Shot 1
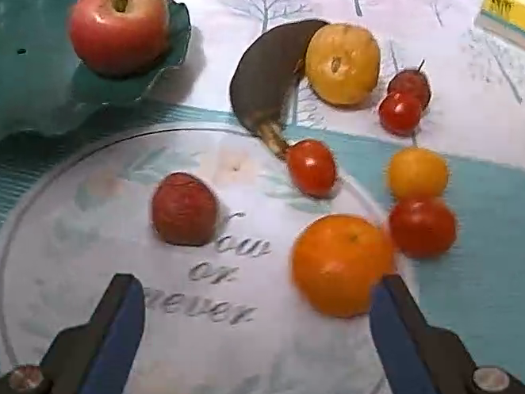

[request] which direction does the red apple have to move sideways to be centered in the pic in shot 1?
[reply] Right.
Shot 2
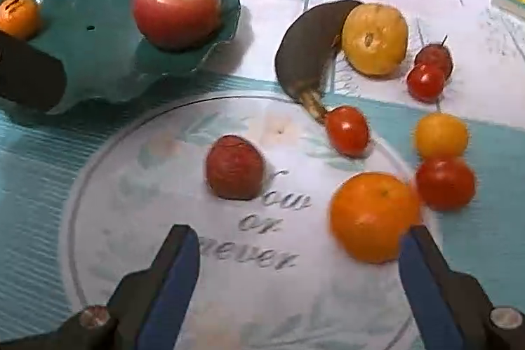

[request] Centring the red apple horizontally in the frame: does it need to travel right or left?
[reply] Right.
